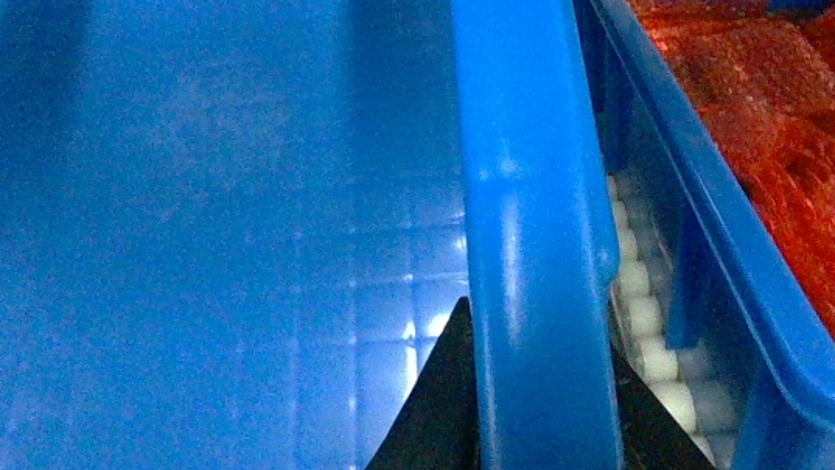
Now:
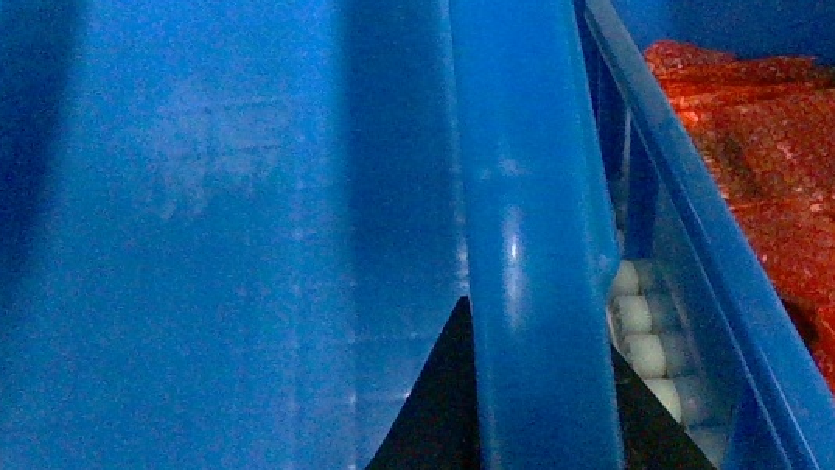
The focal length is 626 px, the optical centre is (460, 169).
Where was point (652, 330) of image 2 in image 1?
[628, 226]
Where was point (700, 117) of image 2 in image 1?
[669, 45]
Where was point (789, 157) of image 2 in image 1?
[742, 74]
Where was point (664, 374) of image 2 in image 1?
[637, 257]
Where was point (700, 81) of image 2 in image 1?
[671, 17]
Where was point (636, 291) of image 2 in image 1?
[616, 198]
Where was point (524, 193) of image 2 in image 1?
moved
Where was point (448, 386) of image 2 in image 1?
on the gripper
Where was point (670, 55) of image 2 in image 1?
out of view
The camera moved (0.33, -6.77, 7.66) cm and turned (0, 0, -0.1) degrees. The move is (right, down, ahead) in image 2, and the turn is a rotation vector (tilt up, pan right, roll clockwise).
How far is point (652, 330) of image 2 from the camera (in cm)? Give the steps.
In image 1: (628, 226)
Lens distortion: small
With the camera's turn undone = (628, 226) rotated by (0, 0, 0.1) degrees = (628, 226)
Disparity in y = 226 - 330 = -104 px
Pixels from centre = 226 - 169 = 57 px
Depth = (focal length * move down - pixels from centre * move ahead) / disparity = (626 * (-6.77) - 57 * 7.66) / (-104) = (-4238.02 - 436.62) / (-104) = -4674.64 / (-104) = 44.9 cm
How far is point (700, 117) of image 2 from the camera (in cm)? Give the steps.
In image 1: (669, 45)
Lens distortion: small
With the camera's turn undone = (669, 45) rotated by (0, 0, 0.1) degrees = (669, 45)
Disparity in y = 45 - 117 = -72 px
Pixels from centre = 45 - 169 = -124 px
Depth = (focal length * move down - pixels from centre * move ahead) / disparity = (626 * (-6.77) - (-124) * 7.66) / (-72) = (-4238.02 - (-949.84)) / (-72) = -3288.18 / (-72) = 45.7 cm
